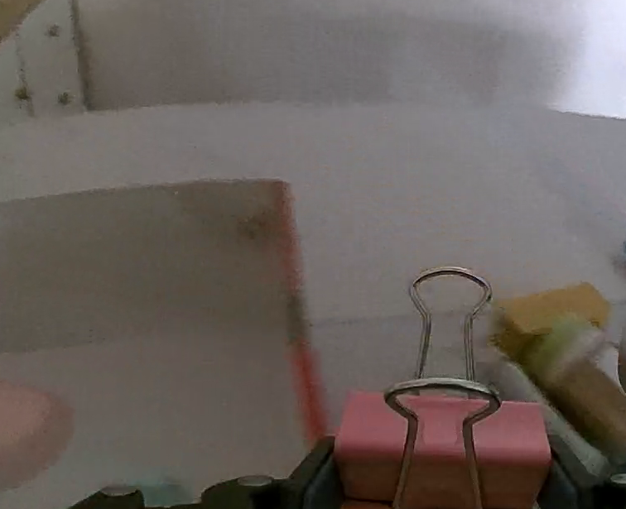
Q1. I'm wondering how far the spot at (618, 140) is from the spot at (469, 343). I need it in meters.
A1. 0.356 m

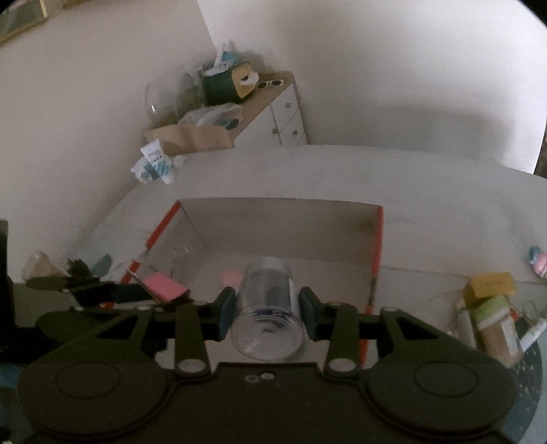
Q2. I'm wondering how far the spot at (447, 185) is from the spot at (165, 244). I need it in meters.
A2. 0.481 m

